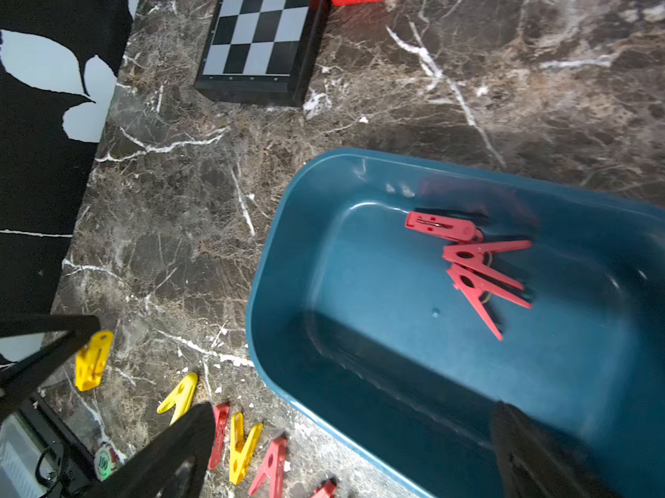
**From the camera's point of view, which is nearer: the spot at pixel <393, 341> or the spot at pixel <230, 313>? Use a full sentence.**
In the comparison between the spot at pixel <393, 341> and the spot at pixel <230, 313>, the closer to the camera is the spot at pixel <393, 341>.

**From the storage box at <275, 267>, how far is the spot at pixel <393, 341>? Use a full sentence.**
The vector from the storage box at <275, 267> to the spot at pixel <393, 341> has a length of 0.108 m.

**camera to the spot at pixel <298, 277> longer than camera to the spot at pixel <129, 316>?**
No

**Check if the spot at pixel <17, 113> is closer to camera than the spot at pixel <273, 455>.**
No

